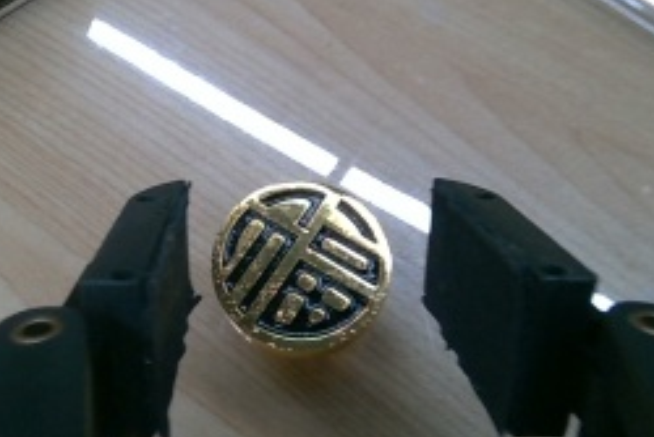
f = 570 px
- Does the round gold-and-black knob fall short of being as far from the camera as the lid?
- yes
- Which side edge, left or right, could the lid reach only after the longer sideways trip?
- left
- Sweeping your gaze up the frame from its lower edge, which would you notice first, the lid or the round gold-and-black knob?
- the round gold-and-black knob
- If the photo were rotated 180 degrees, would the round gold-and-black knob be to the right or left of the lid?
- right
- For the lid and the round gold-and-black knob to be equally far from the camera by moving only the lid, should the lid go toward the camera or away from the camera?
- toward the camera
